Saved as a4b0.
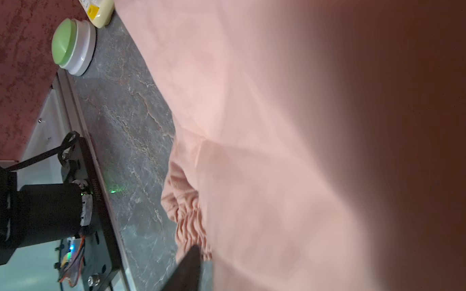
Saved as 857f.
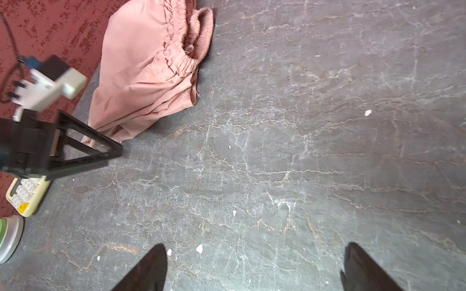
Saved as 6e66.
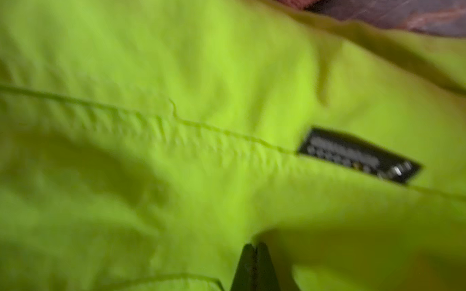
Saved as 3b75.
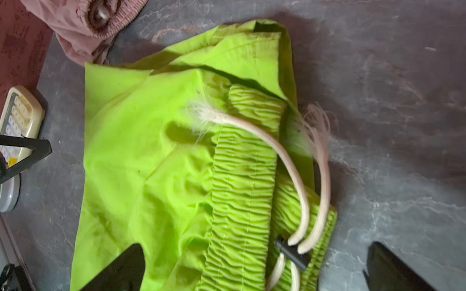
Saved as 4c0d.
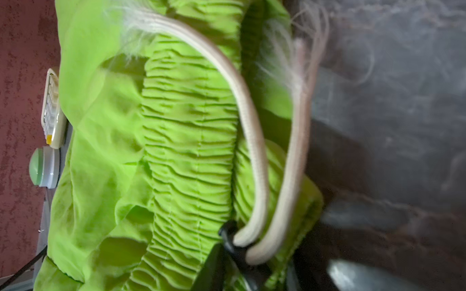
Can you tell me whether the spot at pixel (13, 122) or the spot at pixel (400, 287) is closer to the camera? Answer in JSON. {"result": "spot at pixel (400, 287)"}
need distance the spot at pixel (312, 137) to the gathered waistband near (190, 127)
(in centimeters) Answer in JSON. {"result_cm": 5.1}
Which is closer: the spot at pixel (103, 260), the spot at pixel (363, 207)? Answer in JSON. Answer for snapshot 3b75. {"result": "spot at pixel (363, 207)"}
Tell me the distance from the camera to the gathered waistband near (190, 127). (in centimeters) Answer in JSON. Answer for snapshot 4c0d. {"result_cm": 9.4}
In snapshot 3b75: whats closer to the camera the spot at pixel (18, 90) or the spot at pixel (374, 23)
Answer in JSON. {"result": "spot at pixel (374, 23)"}
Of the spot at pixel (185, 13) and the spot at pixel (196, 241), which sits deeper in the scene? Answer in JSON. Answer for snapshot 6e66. {"result": "spot at pixel (196, 241)"}
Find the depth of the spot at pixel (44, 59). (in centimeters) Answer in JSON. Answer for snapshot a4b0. {"result_cm": 46.4}
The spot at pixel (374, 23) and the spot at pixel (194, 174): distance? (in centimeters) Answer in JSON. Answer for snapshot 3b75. {"result_cm": 17.2}
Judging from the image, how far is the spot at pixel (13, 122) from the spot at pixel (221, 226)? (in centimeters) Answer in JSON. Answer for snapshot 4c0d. {"result_cm": 63.0}
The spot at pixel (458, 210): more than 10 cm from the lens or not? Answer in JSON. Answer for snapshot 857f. {"result": true}
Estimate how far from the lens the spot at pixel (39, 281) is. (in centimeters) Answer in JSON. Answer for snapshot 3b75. {"result_cm": 41.9}
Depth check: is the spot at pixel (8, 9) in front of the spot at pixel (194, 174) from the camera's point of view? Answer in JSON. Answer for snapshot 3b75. {"result": false}
